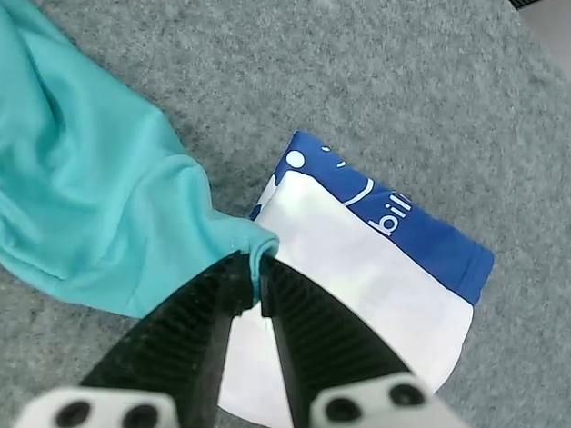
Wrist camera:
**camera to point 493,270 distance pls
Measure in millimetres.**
340 mm, roughly.

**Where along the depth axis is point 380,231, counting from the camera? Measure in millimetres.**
Somewhere near 279 mm.

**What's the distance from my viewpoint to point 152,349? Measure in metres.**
0.093 m, roughly.

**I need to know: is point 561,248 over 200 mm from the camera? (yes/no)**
Yes.

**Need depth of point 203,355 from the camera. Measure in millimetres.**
Looks like 93 mm.

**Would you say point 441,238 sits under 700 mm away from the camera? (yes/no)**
Yes.

